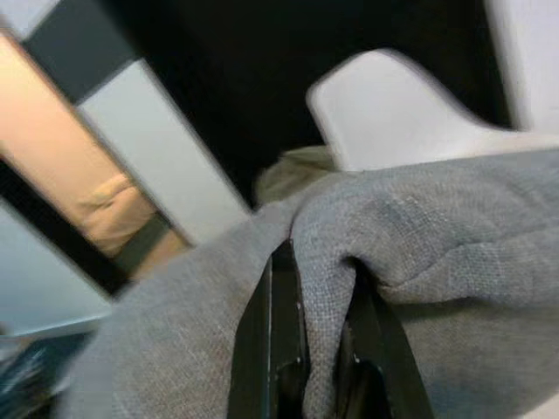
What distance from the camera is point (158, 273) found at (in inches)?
4.84

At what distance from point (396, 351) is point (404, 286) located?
1.6 centimetres

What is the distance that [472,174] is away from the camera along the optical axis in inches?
4.05

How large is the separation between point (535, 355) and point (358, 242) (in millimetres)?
73

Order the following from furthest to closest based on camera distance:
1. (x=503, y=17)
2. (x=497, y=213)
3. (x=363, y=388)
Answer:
(x=503, y=17) > (x=497, y=213) > (x=363, y=388)

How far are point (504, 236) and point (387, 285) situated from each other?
0.108 ft

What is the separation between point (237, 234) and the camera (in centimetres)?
13.2

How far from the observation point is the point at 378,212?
0.269 feet

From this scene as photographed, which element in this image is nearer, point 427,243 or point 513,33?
point 427,243

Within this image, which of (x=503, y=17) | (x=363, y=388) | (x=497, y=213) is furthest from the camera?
(x=503, y=17)

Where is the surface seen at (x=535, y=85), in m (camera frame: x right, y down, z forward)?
(0.583, -0.272, 0.803)

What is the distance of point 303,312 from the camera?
0.072 metres

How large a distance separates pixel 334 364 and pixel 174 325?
0.045m

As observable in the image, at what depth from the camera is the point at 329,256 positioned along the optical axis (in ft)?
0.249

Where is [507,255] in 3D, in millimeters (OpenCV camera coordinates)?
(53, 12, 82)

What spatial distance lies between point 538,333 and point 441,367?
2.9cm

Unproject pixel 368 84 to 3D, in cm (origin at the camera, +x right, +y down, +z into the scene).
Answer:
(21.3, -29.3, 85.4)

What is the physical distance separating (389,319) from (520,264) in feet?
0.119

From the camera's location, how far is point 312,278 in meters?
0.075

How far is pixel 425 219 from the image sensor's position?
81mm

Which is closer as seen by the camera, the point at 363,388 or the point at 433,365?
the point at 363,388

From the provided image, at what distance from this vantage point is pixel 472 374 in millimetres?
101

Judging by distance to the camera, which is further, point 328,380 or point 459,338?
point 459,338
